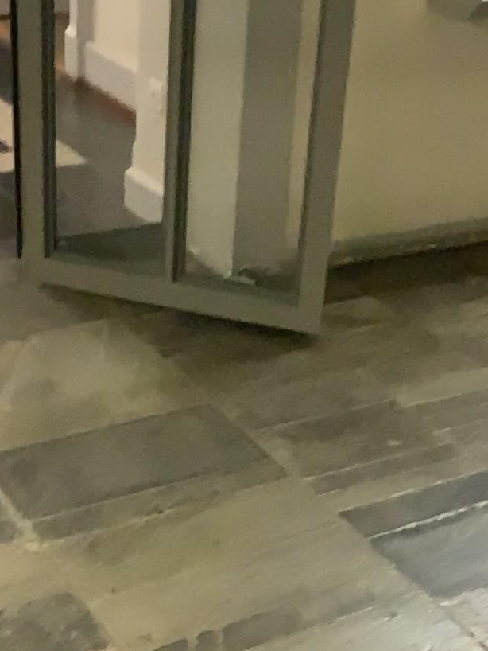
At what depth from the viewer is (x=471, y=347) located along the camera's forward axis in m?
3.36

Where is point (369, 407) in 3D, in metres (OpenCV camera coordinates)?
(0.30, 0.19, 3.02)

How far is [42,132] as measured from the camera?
11.9 ft

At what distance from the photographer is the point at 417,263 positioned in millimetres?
3886

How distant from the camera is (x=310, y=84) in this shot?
132 inches

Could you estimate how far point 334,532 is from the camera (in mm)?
2519

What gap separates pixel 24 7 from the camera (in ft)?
11.5

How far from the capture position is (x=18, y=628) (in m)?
2.18

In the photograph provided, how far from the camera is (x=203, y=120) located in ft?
11.2

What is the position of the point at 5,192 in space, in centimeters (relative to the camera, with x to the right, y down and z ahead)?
(-71, -39, 380)

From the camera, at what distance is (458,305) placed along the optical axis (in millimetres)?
3623

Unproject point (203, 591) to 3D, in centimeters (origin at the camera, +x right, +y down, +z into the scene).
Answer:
(-8, 49, 230)
